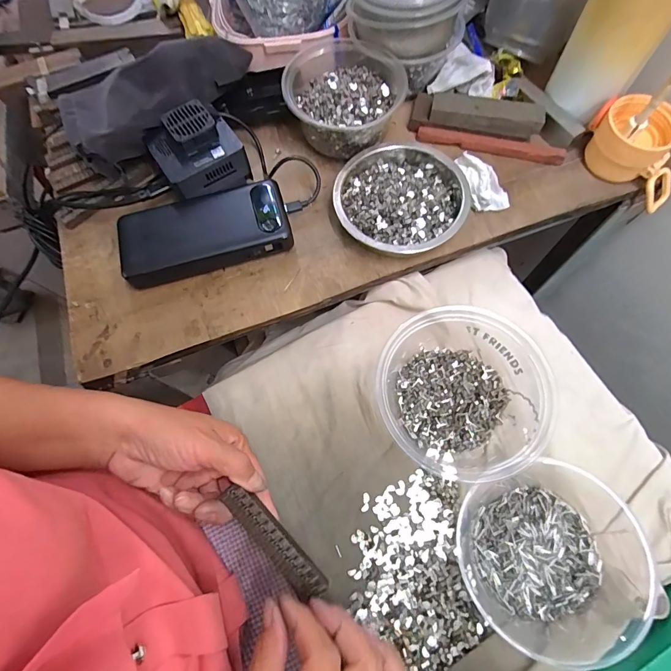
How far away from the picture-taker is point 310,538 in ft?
1.027

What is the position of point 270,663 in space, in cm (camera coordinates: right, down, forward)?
(-3.6, 18.2, 22.0)

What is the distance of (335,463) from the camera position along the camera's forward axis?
1.097 feet

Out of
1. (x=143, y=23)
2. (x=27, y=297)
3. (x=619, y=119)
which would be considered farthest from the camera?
(x=27, y=297)

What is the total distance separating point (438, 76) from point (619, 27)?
0.519ft

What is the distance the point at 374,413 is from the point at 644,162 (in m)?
0.344

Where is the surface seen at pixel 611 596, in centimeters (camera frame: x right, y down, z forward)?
(19.7, 18.6, 28.3)

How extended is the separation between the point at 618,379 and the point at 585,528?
339 millimetres

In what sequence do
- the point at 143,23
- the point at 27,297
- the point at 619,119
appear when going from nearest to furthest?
the point at 619,119 → the point at 143,23 → the point at 27,297

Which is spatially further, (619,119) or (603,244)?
(603,244)

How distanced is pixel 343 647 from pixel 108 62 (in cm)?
59.8

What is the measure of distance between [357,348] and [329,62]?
29.3 cm

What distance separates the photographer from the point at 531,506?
0.311m

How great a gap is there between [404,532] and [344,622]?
0.094 meters

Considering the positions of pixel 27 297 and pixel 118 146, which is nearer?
pixel 118 146

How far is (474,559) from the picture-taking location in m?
0.295

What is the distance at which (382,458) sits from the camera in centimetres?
33.3

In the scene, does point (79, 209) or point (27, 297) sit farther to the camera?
point (27, 297)

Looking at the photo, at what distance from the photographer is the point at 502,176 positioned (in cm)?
40.4

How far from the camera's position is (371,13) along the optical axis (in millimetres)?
361

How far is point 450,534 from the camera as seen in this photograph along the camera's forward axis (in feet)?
1.014

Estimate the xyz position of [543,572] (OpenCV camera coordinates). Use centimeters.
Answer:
(15.3, 17.3, 29.0)

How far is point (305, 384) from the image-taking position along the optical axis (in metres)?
0.359
